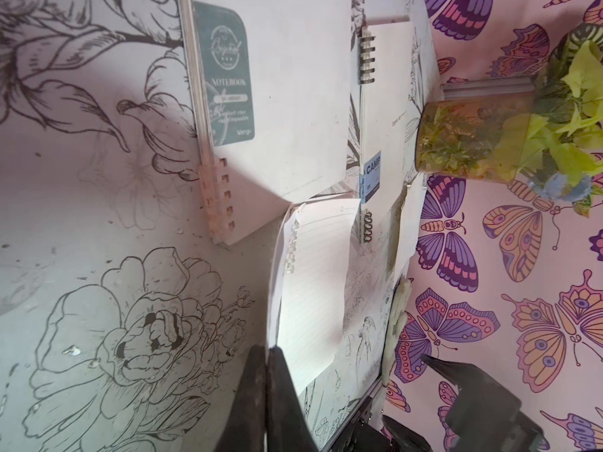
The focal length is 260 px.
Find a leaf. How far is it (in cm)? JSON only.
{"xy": [69, 111], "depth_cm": 10.5}
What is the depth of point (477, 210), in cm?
66.8
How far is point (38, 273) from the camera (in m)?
0.107
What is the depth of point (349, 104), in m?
0.272
